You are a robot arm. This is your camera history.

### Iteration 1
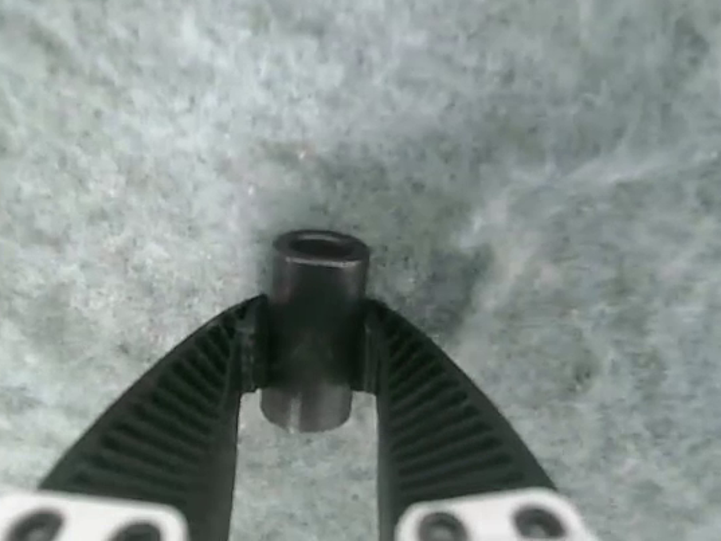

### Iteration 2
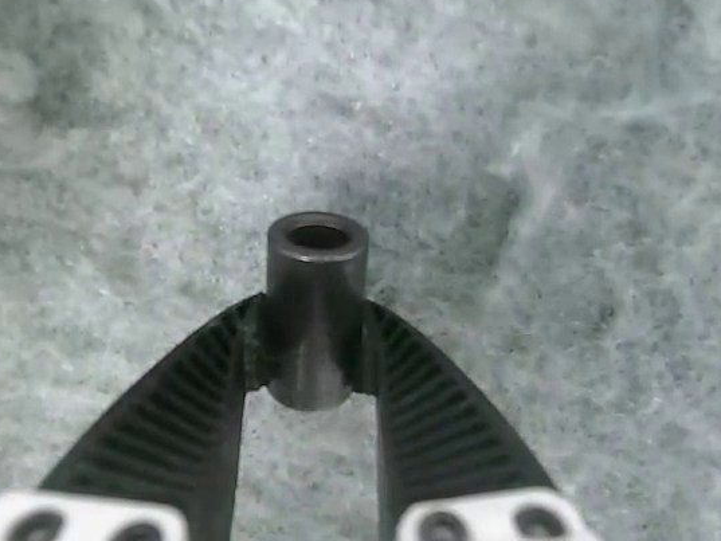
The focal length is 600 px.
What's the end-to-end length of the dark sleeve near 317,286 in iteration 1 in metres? Approximately 0.039 m.
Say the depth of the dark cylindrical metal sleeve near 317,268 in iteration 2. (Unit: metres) Approximately 0.112 m.
